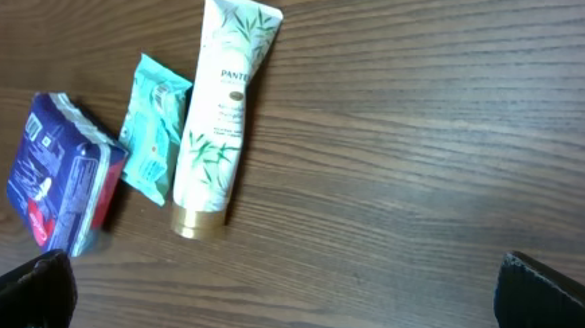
Q: Want the packet at <149, 135> farther from the image centre? Push it from which side, left or right?
A. right
B. left
A: A
Q: Suppose a tracker confused the two and placed the packet at <149, 135> at the white tube's location. In the image, is its error toward the right or left?
A. left
B. right
A: B
